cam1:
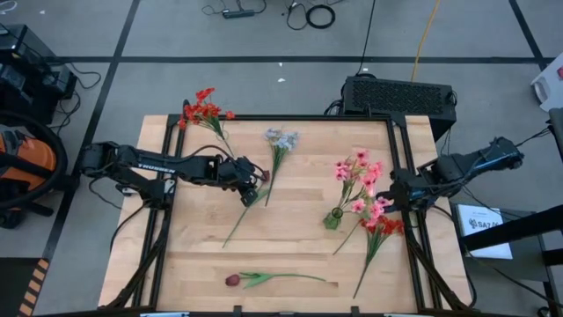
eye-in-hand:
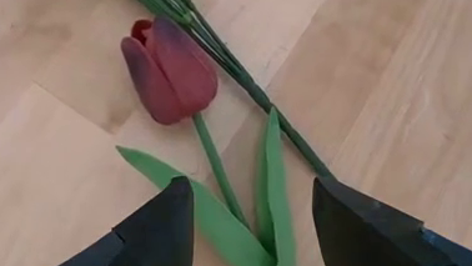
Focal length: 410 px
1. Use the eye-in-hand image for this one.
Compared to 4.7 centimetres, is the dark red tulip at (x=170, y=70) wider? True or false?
false
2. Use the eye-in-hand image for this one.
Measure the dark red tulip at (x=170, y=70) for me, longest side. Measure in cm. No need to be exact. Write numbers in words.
five centimetres
